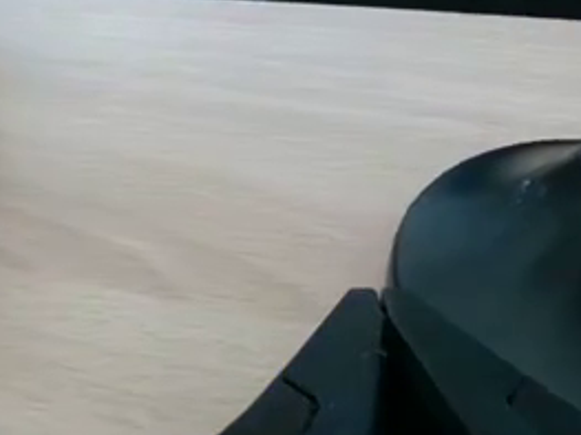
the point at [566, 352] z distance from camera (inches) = 3.9
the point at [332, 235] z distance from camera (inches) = 5.3
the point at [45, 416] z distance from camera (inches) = 4.3
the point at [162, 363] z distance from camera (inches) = 4.6
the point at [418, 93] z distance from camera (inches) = 6.6
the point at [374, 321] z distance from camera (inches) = 3.7
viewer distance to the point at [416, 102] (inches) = 6.5
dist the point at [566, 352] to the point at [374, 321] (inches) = 1.2
